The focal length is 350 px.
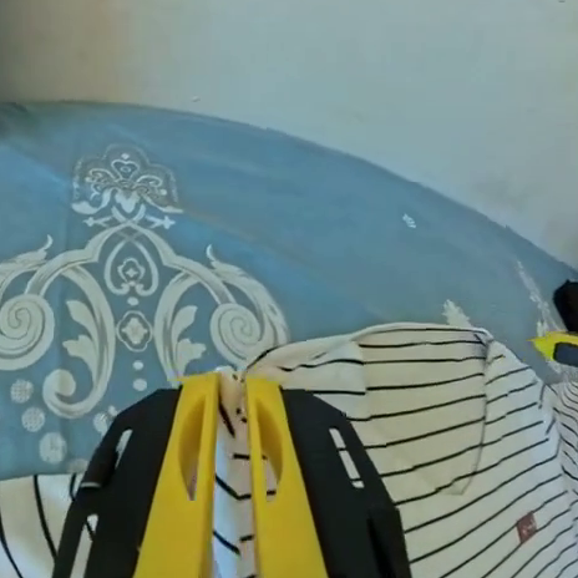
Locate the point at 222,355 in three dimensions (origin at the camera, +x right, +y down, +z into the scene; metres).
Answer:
(-0.053, 0.052, 0.274)

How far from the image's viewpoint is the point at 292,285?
356 mm

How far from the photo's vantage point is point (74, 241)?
28.0 cm

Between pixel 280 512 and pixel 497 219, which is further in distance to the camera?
pixel 497 219

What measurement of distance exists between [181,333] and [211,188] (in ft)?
0.649

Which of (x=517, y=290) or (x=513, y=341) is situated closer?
(x=513, y=341)

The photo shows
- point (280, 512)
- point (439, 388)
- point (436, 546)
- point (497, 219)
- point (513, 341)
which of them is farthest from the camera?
point (497, 219)

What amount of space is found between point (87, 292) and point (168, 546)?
25.0 centimetres

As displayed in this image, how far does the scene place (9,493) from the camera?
0.458 feet

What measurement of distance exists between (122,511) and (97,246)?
0.278 metres

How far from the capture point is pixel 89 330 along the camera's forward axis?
237 mm

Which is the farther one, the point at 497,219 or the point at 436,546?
the point at 497,219

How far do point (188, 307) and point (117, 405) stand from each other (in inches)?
4.12

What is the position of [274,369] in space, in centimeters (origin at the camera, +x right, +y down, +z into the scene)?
(-1.1, 6.2, 27.0)

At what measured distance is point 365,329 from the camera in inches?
13.87

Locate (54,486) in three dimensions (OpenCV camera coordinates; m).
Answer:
(-0.142, 0.112, 0.155)

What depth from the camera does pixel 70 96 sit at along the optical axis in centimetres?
41.5

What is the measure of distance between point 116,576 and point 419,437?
0.316 m

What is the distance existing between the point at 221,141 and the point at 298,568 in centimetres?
50.4

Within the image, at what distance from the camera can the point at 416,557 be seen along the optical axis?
228 mm

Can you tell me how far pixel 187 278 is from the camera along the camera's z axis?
30.6cm

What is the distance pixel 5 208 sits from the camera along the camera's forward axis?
0.270 m

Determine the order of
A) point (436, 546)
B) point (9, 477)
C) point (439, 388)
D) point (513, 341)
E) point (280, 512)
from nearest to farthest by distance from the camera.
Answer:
point (280, 512), point (9, 477), point (436, 546), point (439, 388), point (513, 341)
